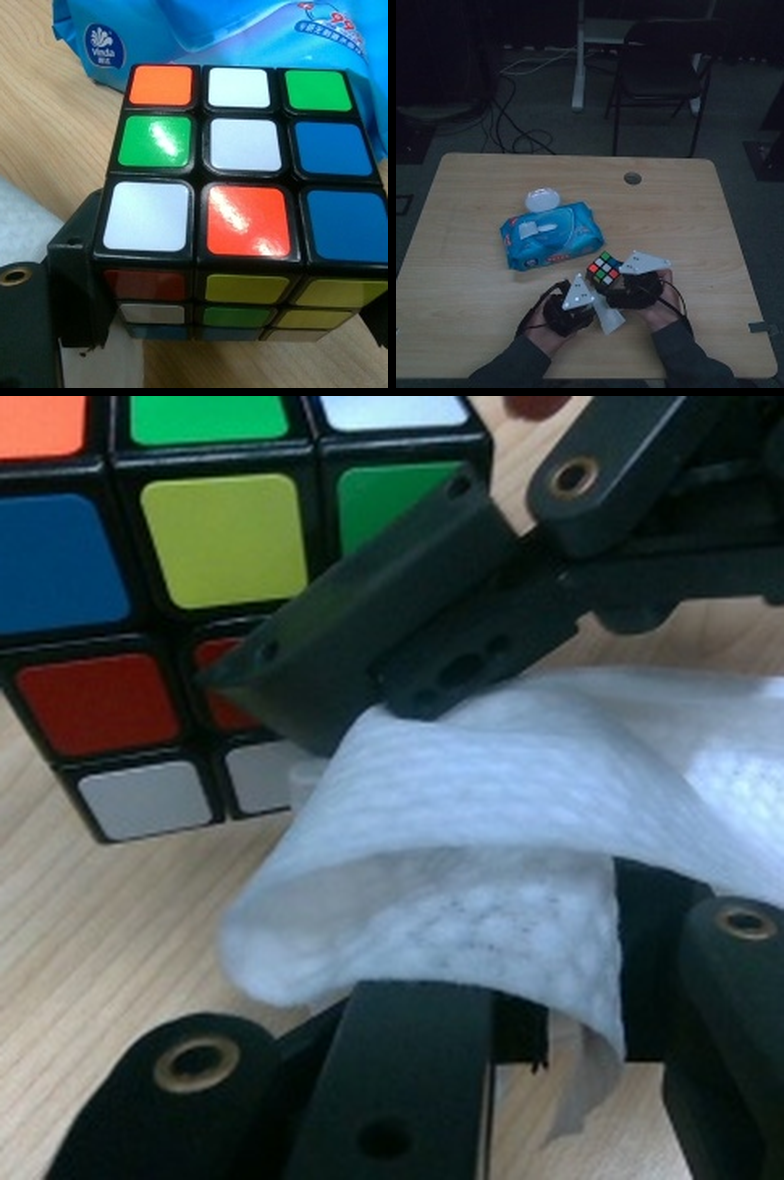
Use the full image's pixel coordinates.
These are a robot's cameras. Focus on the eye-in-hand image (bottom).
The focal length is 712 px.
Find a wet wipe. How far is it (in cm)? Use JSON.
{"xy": [641, 822], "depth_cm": 7.9}
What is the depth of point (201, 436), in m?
0.07
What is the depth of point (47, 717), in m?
0.08
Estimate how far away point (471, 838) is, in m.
0.07
